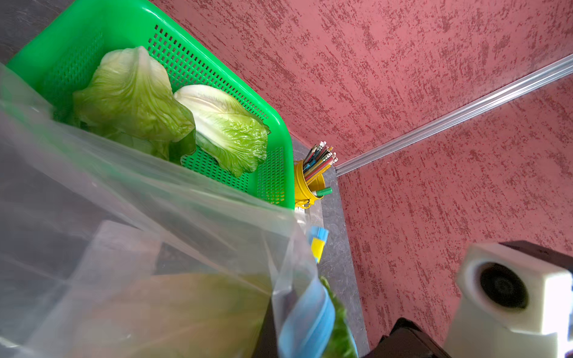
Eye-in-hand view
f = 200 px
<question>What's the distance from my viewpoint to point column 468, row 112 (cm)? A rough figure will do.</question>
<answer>69 cm.</answer>
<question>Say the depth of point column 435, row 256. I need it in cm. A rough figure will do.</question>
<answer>65 cm.</answer>
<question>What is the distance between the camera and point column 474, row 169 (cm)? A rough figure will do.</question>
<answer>65 cm.</answer>
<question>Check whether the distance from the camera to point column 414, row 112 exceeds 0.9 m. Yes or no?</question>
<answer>No.</answer>
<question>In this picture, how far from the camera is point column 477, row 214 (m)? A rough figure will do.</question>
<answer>0.62 m.</answer>
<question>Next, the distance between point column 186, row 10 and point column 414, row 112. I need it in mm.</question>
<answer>710 mm.</answer>
